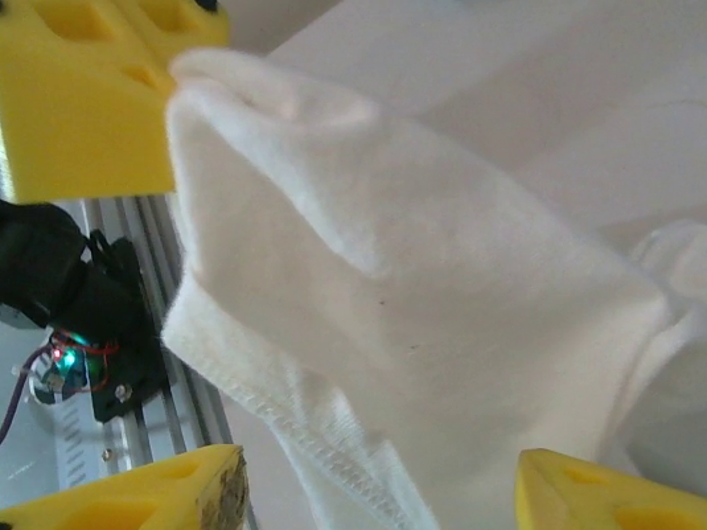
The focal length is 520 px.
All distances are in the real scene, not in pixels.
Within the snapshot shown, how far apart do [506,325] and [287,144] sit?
0.179 feet

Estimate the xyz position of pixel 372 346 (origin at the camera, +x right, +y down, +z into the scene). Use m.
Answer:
(0.004, 0.016, 0.102)

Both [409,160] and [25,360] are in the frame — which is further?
[25,360]

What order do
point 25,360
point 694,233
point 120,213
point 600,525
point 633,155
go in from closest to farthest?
point 600,525 → point 694,233 → point 633,155 → point 25,360 → point 120,213

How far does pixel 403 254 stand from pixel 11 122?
0.235 feet

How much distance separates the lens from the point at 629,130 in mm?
369

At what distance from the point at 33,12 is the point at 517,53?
0.441 m

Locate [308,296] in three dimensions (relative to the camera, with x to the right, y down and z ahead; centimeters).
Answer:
(-0.9, 0.6, 10.1)

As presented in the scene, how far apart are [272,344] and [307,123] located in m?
0.041

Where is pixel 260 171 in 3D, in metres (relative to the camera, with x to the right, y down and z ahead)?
(-0.016, -0.017, 0.094)

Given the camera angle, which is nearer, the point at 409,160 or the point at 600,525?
the point at 600,525

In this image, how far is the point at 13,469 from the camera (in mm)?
456

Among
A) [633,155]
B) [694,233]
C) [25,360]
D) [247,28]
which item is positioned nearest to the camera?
[694,233]

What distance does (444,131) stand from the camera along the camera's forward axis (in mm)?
445

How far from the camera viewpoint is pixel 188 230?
97 mm

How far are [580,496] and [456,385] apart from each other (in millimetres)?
38

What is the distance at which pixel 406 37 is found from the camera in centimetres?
53.8

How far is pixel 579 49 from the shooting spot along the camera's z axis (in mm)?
429

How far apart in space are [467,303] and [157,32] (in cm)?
8.0

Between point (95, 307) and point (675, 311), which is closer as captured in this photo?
point (675, 311)

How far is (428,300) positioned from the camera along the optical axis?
9.8 cm

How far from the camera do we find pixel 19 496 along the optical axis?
1.434 feet

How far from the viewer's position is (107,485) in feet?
0.245
